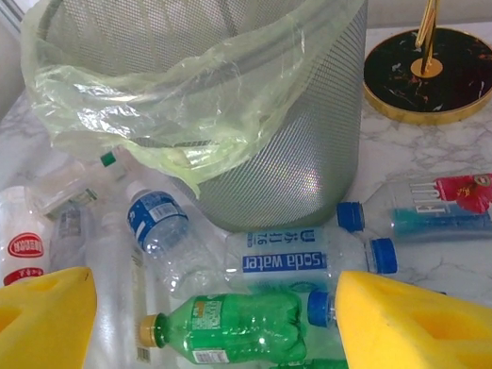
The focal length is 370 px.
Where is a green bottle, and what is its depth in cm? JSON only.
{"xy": [225, 328], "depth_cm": 32.9}
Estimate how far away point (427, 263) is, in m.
0.359
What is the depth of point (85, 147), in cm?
26.8
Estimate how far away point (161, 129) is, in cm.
20.4
